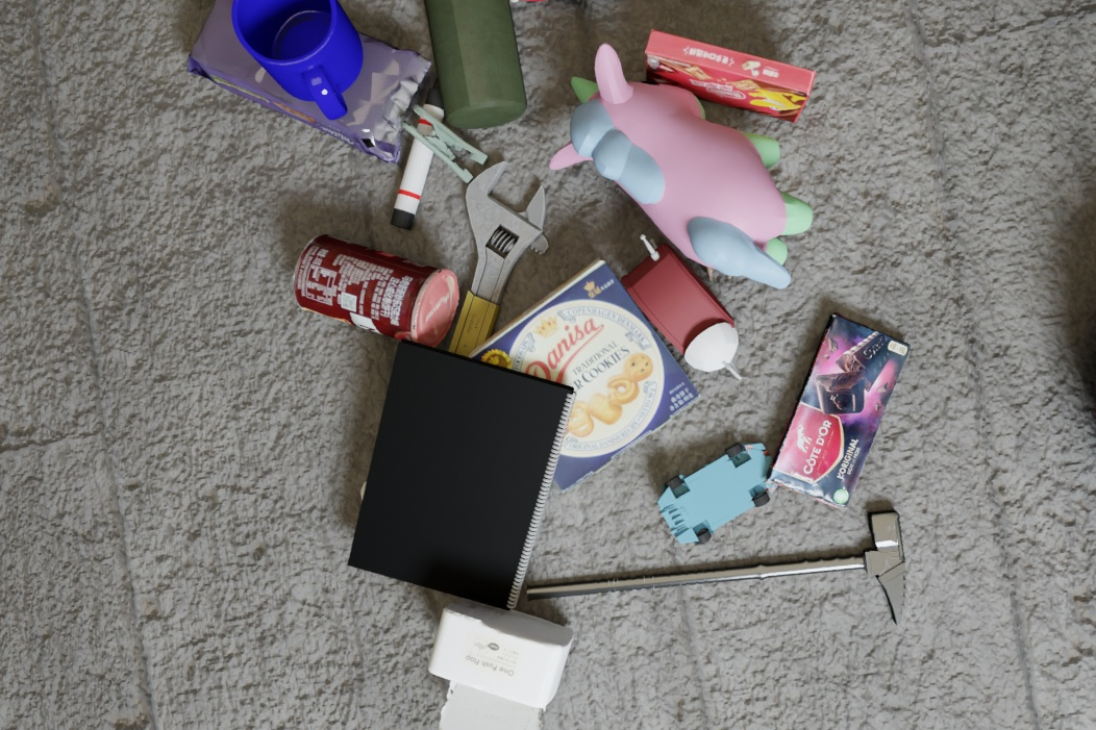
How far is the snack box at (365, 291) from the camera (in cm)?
81.1
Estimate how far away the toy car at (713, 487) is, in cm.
81.8
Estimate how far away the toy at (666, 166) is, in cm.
75.0
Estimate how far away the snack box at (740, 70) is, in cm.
78.0
